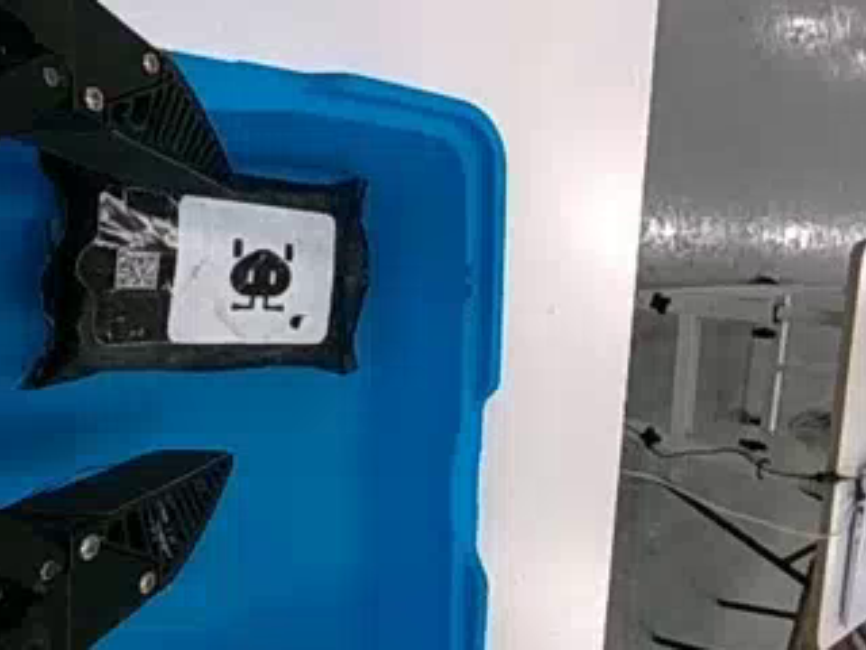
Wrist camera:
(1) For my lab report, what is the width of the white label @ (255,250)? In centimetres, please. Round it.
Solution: The true width of the white label @ (255,250) is 6 cm.
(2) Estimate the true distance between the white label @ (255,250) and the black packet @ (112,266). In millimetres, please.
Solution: distance from the white label @ (255,250) to the black packet @ (112,266) is roughly 51 mm
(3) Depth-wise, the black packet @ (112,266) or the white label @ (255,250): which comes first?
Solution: In this photo, of the black packet @ (112,266) and the white label @ (255,250), the one closer to the camera is the black packet.
